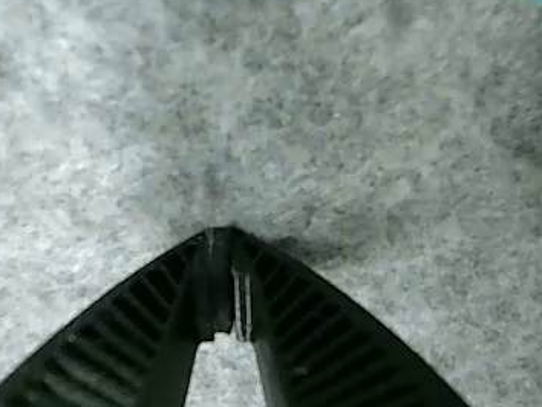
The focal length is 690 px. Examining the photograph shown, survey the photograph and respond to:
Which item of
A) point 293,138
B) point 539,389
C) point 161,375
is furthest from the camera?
point 539,389

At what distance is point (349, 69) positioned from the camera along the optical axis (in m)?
0.119

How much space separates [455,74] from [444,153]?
0.65 inches

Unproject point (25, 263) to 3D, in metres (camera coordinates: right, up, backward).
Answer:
(-0.050, -0.012, -0.144)

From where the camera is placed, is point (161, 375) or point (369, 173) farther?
point (369, 173)

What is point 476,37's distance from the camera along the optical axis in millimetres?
116

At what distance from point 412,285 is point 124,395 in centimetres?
7.7

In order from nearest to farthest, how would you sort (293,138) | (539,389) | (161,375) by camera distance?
(161,375) < (293,138) < (539,389)

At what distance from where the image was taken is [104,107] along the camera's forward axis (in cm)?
12.2

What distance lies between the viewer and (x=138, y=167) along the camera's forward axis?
0.130 metres

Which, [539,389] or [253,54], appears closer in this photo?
[253,54]

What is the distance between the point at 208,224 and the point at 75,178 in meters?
0.027

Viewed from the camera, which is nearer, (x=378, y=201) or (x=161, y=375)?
(x=161, y=375)

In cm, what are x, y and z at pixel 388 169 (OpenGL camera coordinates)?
(2.2, 0.7, -13.2)

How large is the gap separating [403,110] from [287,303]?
0.041m

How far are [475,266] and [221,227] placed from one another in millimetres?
53

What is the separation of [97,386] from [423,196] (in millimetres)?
73

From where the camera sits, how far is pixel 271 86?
121 millimetres

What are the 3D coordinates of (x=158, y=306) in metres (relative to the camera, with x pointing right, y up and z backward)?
(-0.018, -0.016, -0.112)

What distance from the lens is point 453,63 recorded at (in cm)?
11.8

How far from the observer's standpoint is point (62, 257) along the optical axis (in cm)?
14.3

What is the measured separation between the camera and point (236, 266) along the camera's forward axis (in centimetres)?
12.4

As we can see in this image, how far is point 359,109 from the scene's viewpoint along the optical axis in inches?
4.87
